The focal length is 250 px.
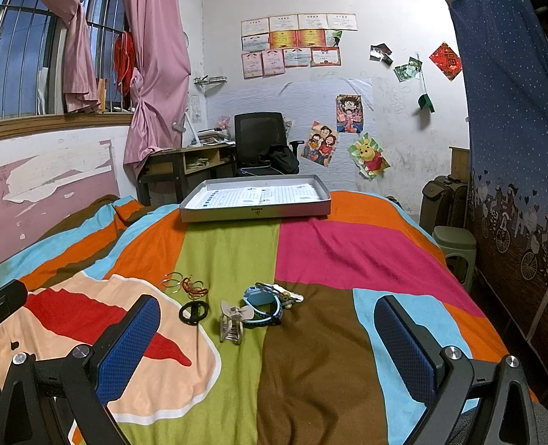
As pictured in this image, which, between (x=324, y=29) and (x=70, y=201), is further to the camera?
(x=324, y=29)

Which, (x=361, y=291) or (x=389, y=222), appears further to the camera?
(x=389, y=222)

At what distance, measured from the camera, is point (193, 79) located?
202.1 cm

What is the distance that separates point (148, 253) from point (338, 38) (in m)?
2.404

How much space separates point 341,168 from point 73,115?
6.935 feet

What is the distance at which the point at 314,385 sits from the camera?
235 mm

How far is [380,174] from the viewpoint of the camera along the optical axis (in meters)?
2.182

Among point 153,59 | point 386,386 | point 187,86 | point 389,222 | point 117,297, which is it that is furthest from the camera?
point 187,86

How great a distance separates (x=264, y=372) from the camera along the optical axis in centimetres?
26.6

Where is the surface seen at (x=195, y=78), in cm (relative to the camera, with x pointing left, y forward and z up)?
(73.9, 206.2, 138.5)

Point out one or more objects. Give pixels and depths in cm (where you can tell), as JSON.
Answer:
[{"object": "shallow grey tray", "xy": [255, 213], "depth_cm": 53.4}, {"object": "red cord bracelet", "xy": [194, 287]}, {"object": "blue watch", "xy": [261, 301], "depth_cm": 40.2}, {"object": "green stool", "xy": [455, 245], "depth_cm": 92.4}, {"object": "blue fabric wardrobe", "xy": [532, 152]}, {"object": "black ring-shaped hair tie", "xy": [193, 311]}]

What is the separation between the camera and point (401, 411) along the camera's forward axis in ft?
0.602

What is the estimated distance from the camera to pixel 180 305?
0.396 m

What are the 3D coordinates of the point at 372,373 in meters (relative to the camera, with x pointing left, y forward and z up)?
(-0.115, 0.237, -0.172)

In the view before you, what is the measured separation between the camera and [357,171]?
2226 mm

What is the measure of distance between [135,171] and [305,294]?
1351mm

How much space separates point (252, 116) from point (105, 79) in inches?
52.82

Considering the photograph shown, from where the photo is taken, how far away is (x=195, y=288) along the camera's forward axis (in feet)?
1.405
